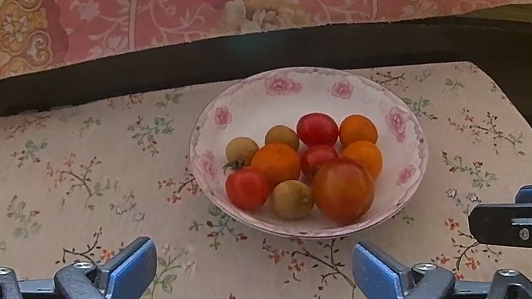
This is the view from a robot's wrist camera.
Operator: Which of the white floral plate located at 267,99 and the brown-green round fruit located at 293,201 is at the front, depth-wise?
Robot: the brown-green round fruit
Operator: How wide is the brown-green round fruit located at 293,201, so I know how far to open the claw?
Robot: about 0.028 m
